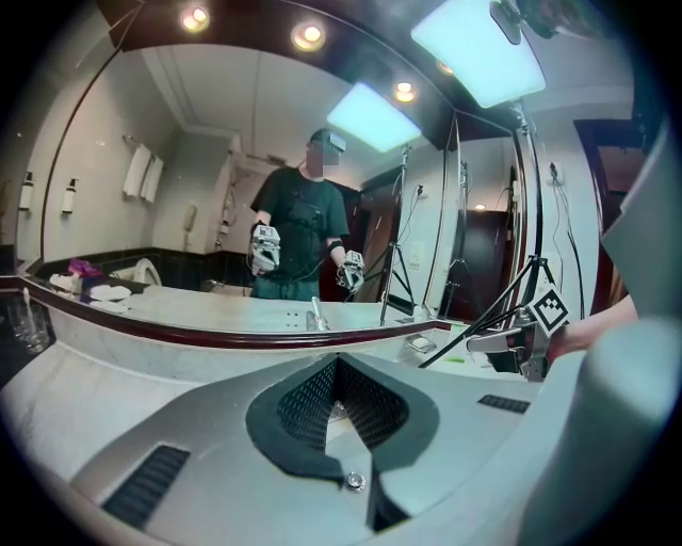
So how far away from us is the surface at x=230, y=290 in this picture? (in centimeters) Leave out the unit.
178.2

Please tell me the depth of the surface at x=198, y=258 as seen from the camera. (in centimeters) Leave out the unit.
128.4

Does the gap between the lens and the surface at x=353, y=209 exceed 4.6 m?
no

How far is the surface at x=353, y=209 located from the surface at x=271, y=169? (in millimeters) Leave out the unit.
1246

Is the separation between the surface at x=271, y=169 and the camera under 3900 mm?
yes

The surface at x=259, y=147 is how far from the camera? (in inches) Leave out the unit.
57.5

